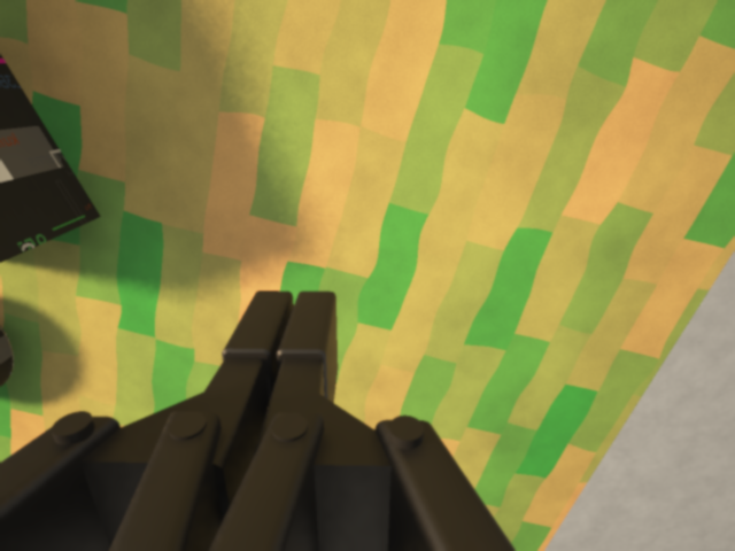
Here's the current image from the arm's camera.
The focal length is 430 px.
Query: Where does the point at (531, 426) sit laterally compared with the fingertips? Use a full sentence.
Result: The side offset from the fingertips to the point at (531, 426) works out to 5 inches right.
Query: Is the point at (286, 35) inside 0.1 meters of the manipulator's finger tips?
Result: no
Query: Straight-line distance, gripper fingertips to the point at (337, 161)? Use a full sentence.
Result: Measured at the fingertips, my distance to the point at (337, 161) is 6 inches.
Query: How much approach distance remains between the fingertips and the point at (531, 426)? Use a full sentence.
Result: The axial distance from the jaws to the point at (531, 426) is 6 inches.
